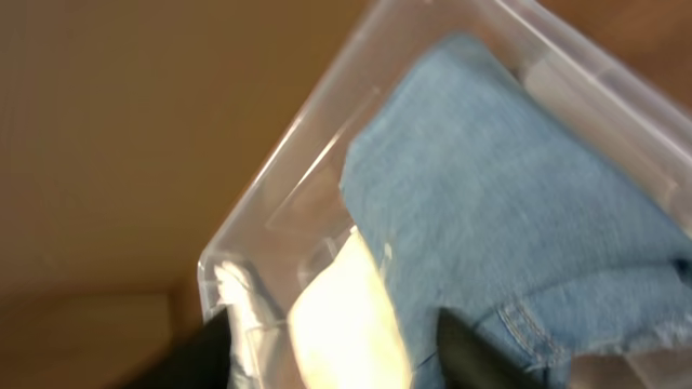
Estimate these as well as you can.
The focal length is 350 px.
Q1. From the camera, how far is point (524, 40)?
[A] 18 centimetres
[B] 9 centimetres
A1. [A]

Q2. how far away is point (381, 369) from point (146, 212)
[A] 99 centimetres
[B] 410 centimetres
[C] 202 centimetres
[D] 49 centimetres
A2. [D]

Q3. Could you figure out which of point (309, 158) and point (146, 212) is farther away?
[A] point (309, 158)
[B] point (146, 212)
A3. [B]

